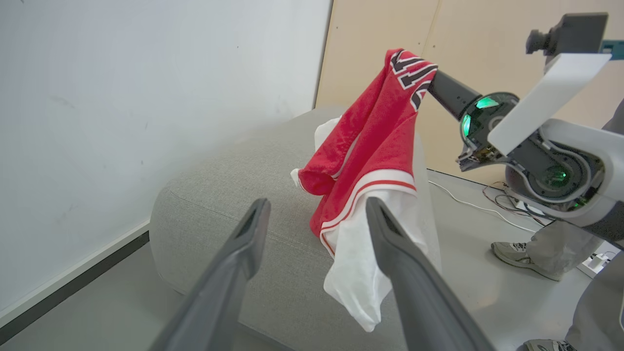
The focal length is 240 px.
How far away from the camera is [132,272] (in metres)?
0.627

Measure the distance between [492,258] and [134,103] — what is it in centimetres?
129.5

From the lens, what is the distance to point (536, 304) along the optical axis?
74.8cm

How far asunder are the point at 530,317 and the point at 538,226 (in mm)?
708

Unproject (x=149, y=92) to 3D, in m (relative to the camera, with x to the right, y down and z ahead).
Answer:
(-0.407, -0.235, 0.577)

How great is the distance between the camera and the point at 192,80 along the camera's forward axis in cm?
68.6

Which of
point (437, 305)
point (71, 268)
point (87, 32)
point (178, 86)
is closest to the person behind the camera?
point (437, 305)

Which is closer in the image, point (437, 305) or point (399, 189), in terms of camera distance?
point (437, 305)

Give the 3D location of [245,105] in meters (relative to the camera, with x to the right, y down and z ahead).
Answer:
(-0.272, -0.330, 0.957)

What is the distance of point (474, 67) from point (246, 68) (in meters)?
1.155

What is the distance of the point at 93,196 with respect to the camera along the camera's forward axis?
0.526 meters

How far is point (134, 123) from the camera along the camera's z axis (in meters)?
0.567

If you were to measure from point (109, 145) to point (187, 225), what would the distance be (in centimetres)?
31.7

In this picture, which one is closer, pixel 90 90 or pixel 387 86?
pixel 387 86

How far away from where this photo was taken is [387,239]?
81 millimetres

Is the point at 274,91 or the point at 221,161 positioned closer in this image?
the point at 221,161

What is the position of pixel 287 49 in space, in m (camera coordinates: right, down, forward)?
(-0.117, -0.650, 1.113)

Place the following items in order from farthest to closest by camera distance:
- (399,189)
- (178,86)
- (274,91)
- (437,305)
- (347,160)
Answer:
(274,91) → (178,86) → (347,160) → (399,189) → (437,305)

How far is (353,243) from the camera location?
0.647ft

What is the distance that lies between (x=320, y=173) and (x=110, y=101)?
538 mm

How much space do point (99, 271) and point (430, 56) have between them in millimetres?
1613

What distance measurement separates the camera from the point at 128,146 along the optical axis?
57.1cm

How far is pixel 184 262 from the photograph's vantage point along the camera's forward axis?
0.438m
